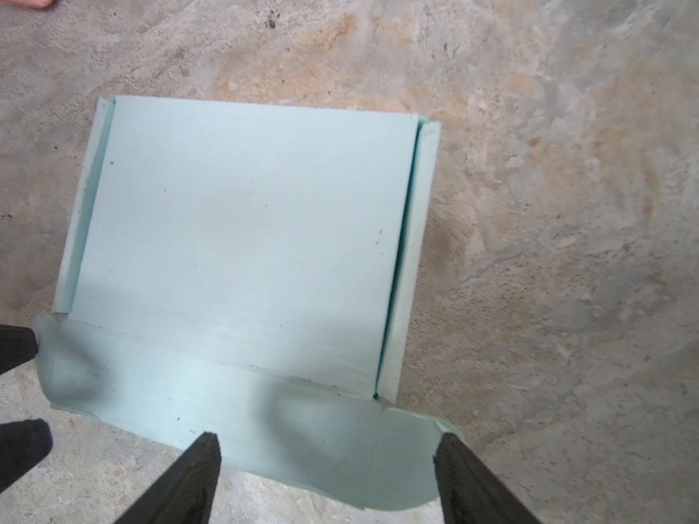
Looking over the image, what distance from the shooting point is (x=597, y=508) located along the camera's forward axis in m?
0.13

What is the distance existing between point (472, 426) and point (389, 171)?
4.50 inches

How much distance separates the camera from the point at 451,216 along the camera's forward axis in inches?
6.08

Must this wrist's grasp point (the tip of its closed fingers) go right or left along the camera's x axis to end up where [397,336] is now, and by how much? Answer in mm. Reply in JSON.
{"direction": "right", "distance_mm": 27}

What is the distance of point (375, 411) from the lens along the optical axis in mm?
104

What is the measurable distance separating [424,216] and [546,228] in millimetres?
72

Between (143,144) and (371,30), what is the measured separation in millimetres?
134

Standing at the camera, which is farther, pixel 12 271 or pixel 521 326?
pixel 12 271

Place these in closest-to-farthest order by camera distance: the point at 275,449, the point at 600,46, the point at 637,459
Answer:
the point at 275,449 → the point at 637,459 → the point at 600,46

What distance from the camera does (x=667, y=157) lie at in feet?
0.49

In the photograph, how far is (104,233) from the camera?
0.13 m

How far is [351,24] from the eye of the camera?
175 millimetres

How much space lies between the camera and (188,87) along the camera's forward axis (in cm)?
18.0

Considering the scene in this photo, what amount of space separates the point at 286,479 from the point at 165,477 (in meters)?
0.05

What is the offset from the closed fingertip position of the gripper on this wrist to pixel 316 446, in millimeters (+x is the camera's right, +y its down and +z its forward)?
(-2, 8, 16)

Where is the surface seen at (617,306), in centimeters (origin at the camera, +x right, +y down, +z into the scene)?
(11.8, 1.9, 14.2)

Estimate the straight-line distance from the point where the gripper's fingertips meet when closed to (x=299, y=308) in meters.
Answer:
0.05

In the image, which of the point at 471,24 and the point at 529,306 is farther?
the point at 471,24

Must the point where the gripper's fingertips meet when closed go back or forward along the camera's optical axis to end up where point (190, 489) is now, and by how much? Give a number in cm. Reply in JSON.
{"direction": "back", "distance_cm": 2.4}

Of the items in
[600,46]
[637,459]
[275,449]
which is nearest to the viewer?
[275,449]

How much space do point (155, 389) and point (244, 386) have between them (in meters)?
0.04

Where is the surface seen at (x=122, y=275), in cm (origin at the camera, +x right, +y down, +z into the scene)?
(-10.3, 0.6, 12.4)

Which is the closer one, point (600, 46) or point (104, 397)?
point (104, 397)

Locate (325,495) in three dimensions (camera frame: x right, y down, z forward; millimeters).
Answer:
(-9, 82, 105)

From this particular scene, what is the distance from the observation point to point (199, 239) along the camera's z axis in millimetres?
123

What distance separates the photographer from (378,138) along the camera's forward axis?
122mm

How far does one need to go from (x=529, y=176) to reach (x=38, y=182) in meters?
0.30
